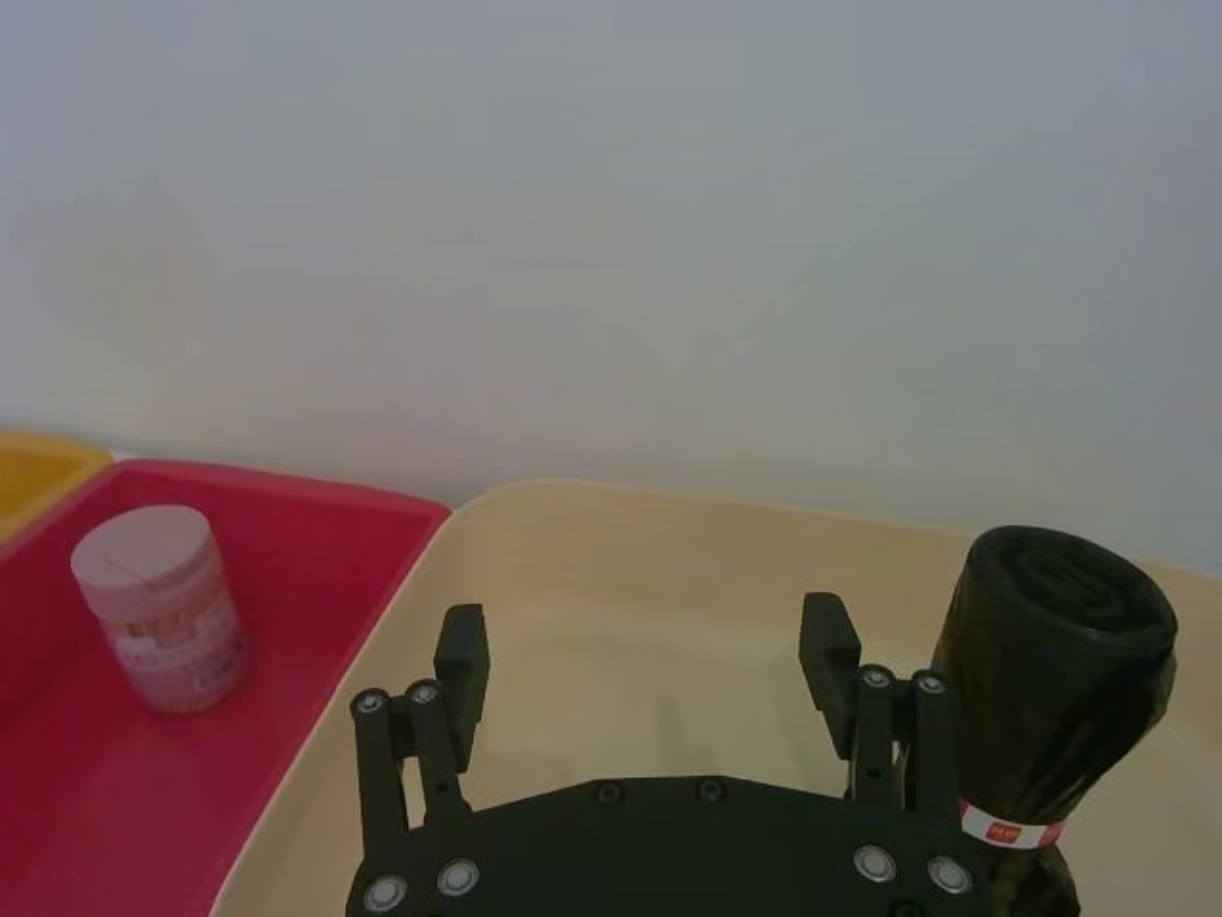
Q: longest dimension the pink-lidded jar seen at (x=146, y=568)
Measure in inches.
A: 3.5
